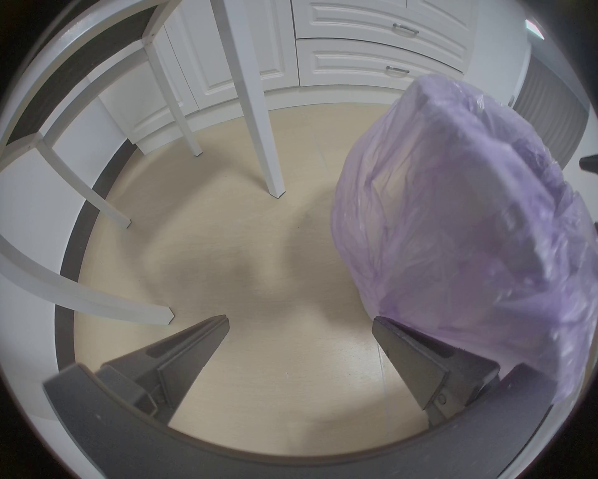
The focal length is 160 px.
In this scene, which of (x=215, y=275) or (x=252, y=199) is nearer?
(x=215, y=275)

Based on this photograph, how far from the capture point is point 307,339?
0.213 m

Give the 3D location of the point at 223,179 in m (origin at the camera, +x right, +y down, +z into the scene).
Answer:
(-0.192, -0.155, 0.378)

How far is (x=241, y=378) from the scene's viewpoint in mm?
192

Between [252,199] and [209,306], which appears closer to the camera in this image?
[209,306]

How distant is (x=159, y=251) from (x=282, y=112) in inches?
24.96

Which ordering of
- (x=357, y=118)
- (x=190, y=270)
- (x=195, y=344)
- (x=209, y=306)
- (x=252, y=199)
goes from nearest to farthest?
1. (x=195, y=344)
2. (x=209, y=306)
3. (x=190, y=270)
4. (x=252, y=199)
5. (x=357, y=118)

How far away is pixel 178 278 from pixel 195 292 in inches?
2.16

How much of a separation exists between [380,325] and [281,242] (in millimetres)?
225

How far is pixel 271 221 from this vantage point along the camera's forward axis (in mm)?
307

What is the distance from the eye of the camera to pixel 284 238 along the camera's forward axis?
0.949ft

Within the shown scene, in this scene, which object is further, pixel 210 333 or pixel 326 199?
pixel 326 199

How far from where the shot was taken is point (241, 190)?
1.158 ft

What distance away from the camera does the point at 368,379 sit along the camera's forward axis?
17.8 cm

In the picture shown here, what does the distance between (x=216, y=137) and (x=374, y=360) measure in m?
0.749

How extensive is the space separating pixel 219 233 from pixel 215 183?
158 millimetres

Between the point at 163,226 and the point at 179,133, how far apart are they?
0.514m

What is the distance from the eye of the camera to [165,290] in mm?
262

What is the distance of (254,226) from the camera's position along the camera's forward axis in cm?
30.5

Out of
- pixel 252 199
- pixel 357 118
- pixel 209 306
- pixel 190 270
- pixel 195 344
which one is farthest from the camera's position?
pixel 357 118

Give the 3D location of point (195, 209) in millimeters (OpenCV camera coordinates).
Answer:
(-246, -73, 343)

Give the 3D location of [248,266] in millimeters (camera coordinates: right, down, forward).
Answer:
(-86, 45, 271)

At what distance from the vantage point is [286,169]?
37.2cm
